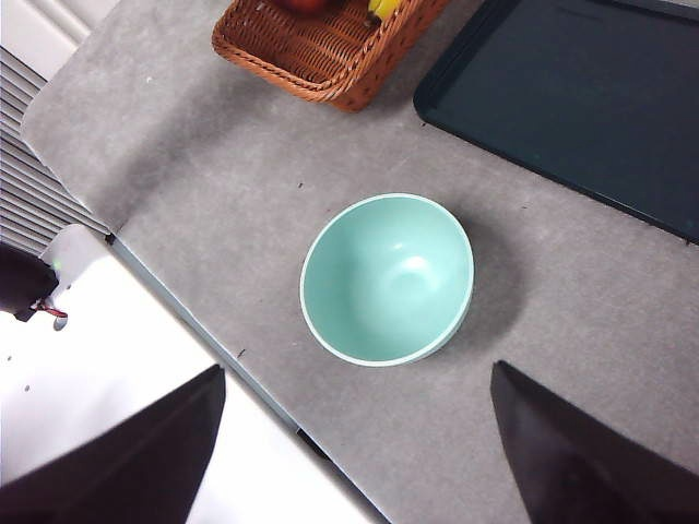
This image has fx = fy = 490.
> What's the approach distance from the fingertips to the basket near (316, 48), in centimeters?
43.5
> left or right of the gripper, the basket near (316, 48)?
left
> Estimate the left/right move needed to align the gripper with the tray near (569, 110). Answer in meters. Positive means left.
-0.159
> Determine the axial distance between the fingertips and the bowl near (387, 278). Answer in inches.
9.5
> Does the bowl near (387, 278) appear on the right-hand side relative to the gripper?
yes
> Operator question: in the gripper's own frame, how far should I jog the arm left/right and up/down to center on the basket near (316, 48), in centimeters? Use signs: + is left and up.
(4.2, 9.1)
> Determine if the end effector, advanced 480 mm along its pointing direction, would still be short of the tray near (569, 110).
no
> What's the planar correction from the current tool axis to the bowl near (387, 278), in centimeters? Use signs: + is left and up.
(-2.2, -7.7)
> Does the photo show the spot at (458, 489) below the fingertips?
yes
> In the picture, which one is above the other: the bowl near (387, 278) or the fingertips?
the bowl near (387, 278)
